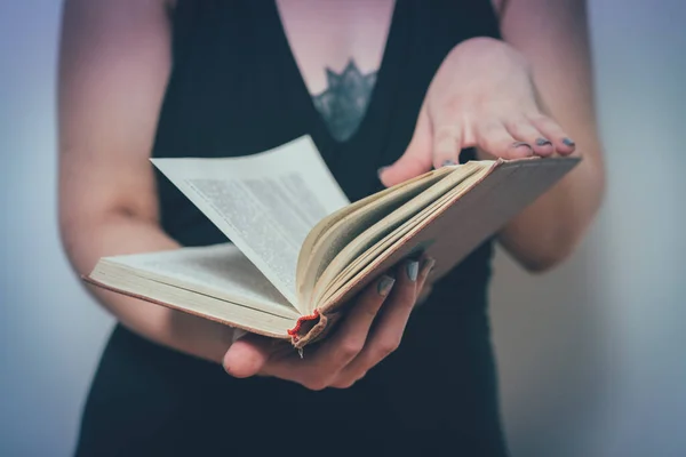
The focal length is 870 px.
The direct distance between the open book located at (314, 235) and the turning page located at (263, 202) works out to 9 centimeters.
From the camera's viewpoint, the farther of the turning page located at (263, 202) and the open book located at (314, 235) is the turning page.
